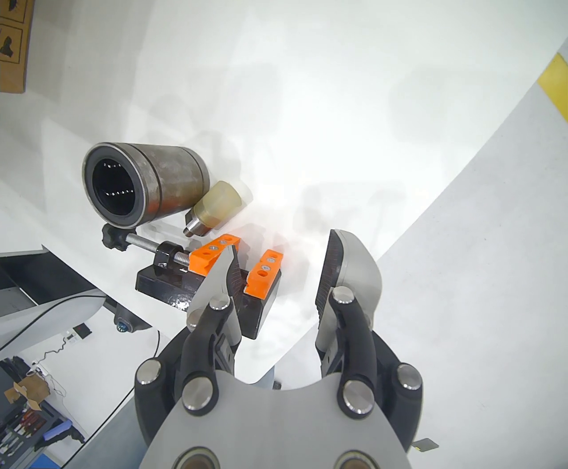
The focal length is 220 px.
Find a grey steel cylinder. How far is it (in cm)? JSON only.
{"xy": [135, 184], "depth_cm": 11.9}
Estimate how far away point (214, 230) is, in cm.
19.9
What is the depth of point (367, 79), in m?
0.132
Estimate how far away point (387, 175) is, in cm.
15.0
